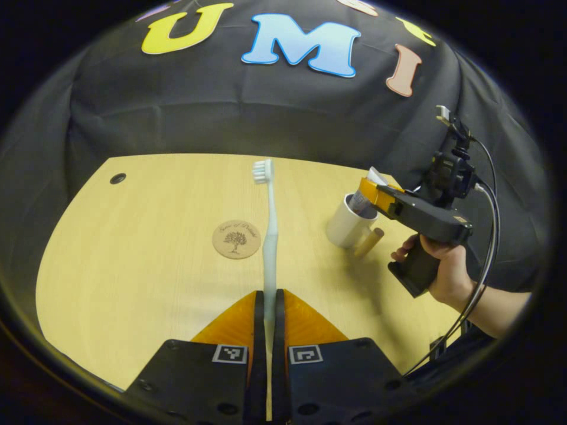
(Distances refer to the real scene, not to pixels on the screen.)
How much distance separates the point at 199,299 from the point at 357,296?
1.067ft

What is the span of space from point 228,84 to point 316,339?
0.730 metres

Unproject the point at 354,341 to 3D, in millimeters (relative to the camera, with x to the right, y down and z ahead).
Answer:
(34, 66, 63)

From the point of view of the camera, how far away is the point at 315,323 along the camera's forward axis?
9.3 centimetres

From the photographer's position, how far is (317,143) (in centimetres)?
69.4

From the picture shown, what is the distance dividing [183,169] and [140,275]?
1.346ft

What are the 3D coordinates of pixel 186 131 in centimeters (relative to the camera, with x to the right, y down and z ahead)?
(-36.5, -35.8, 59.4)

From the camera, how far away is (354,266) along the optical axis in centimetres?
41.2

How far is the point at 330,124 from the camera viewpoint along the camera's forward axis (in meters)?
0.634

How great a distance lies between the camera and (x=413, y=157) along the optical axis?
746 millimetres

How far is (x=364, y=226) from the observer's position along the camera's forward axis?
1.273 ft

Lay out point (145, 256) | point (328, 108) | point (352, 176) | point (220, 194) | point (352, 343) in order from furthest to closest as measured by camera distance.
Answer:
point (352, 176) → point (328, 108) → point (220, 194) → point (145, 256) → point (352, 343)

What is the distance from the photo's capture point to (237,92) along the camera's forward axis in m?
0.513

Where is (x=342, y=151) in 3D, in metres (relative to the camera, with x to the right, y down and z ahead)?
(0.247, -0.288, 0.724)

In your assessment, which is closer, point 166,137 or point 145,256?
point 145,256

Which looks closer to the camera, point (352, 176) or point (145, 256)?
point (145, 256)

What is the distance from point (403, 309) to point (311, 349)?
0.450 metres

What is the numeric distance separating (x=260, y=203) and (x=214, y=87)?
1.634ft

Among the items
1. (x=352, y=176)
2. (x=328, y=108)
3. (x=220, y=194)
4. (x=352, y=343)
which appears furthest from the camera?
(x=352, y=176)

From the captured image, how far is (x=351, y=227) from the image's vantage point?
1.299 feet

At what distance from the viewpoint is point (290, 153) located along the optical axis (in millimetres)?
721

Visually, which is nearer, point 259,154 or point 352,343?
point 352,343

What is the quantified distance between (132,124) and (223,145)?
43.0cm
